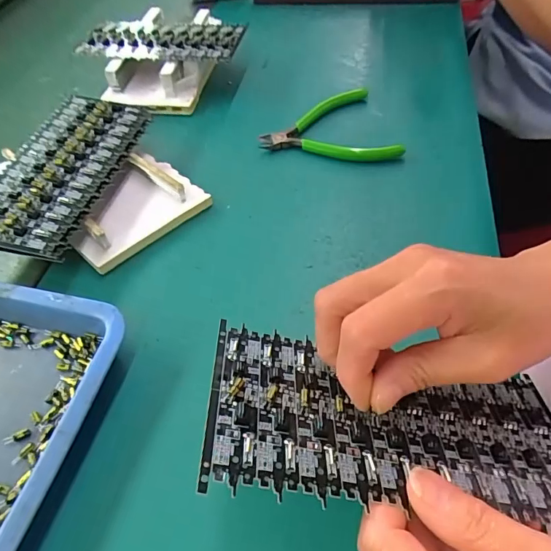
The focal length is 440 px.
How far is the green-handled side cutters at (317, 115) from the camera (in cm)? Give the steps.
Opposite edges: (259, 145), (403, 146)
Real span ≈ 12.4 cm
Span in pixels = √((403 - 259)² + (146 - 145)²) = 144 px
Distance from the camera = focal length · real span / span in pixels = 440 · 12.4 / 144 = 37.9 cm
